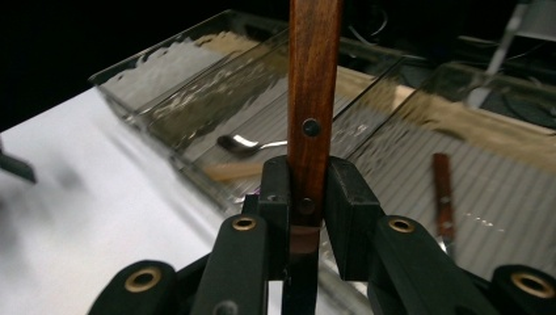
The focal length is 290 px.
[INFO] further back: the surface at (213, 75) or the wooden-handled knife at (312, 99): the surface at (213, 75)
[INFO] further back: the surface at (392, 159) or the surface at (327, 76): the surface at (392, 159)
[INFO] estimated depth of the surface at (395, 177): 11.8 inches
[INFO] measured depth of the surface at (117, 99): 13.6 inches
